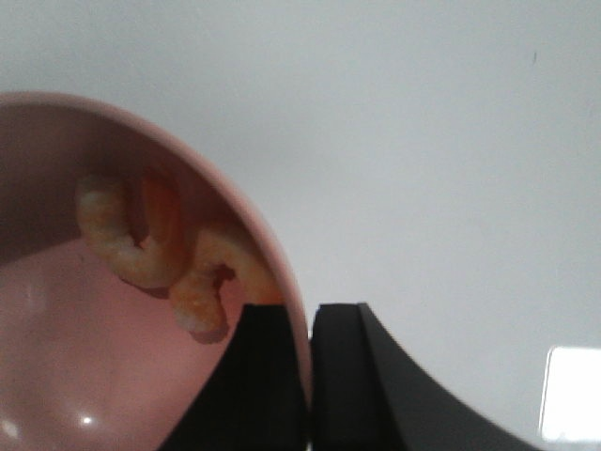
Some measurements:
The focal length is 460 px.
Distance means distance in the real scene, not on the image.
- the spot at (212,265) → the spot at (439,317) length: 7 inches
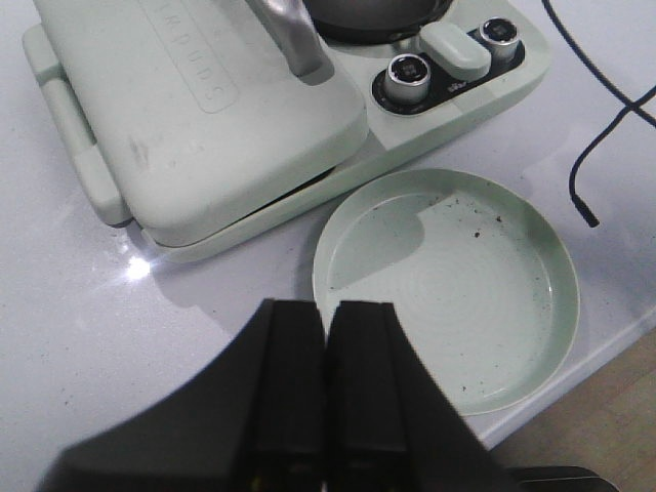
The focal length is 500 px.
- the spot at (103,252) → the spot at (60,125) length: 4 inches
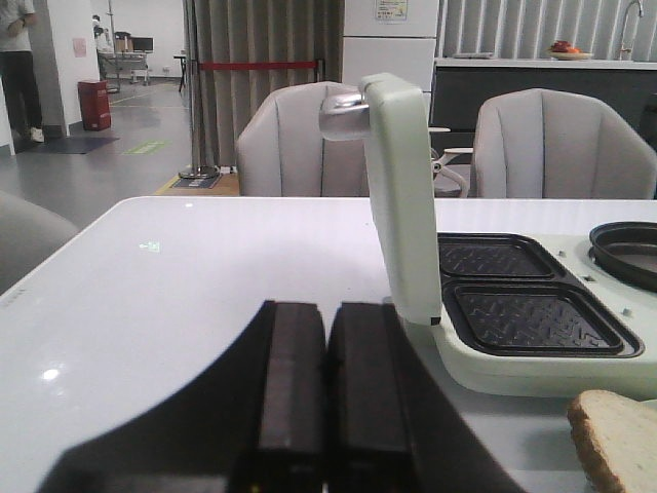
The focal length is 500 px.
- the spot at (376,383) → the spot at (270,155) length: 54 inches
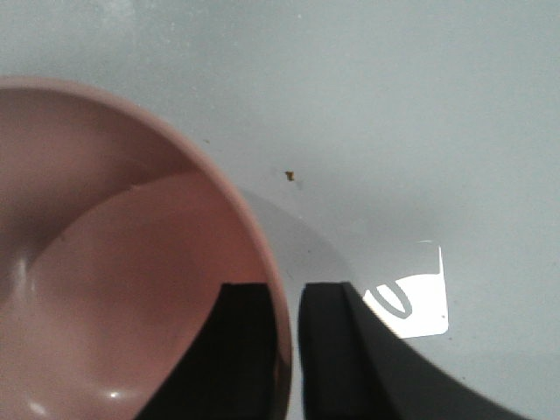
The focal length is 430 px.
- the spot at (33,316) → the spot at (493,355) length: 7 inches
